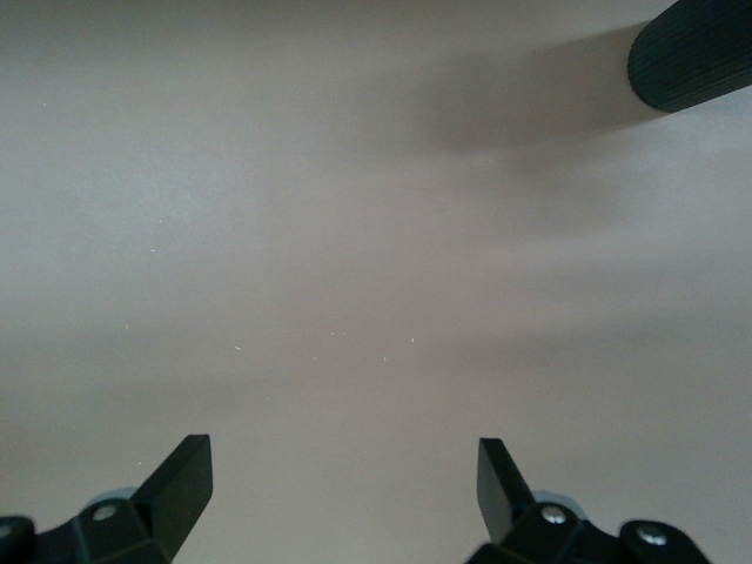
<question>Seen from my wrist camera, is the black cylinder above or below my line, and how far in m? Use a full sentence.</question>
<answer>According to the wrist camera, the black cylinder sits relative to the claw's center line at 0.219 metres up.</answer>
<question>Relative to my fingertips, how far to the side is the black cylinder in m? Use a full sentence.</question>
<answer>With respect to the gripper tips, the lateral displacement of the black cylinder is 0.268 metres right.</answer>
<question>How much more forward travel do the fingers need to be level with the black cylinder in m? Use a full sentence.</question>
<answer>The black cylinder lies ahead of the gripper tips, along the gripper axis, by 0.229 metres.</answer>
